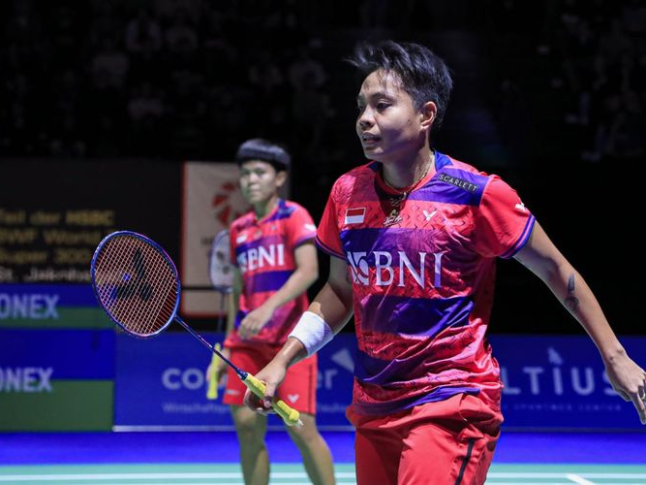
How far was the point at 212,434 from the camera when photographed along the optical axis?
8.30 meters

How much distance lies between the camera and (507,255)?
278 cm

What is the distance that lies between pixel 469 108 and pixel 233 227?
29.5 ft

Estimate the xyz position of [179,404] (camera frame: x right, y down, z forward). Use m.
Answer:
(-1.11, 1.26, 8.46)

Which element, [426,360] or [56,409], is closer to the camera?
[426,360]

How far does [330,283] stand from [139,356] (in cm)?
565

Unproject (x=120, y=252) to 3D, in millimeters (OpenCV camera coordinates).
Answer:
(-600, 30, 3237)

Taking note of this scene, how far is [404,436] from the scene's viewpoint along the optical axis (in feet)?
8.97

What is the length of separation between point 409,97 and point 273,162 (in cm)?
229

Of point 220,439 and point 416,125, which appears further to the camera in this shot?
point 220,439

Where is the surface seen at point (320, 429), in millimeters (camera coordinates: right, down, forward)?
(-22, 1448, 8462)

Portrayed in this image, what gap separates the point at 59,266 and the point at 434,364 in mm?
8234

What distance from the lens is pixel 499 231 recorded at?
9.04ft

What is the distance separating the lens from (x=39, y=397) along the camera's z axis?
27.4ft

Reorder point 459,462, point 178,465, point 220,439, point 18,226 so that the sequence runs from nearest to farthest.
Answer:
point 459,462 < point 178,465 < point 220,439 < point 18,226

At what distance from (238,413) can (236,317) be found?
20.9 inches

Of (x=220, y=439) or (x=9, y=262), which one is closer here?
(x=220, y=439)

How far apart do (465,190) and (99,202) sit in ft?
26.6

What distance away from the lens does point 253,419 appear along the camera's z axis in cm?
475

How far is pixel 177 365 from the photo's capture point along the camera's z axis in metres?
8.51

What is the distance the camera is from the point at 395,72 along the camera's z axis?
2.86m

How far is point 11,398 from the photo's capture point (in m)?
8.32

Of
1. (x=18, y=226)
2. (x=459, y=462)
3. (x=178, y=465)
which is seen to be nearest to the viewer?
(x=459, y=462)
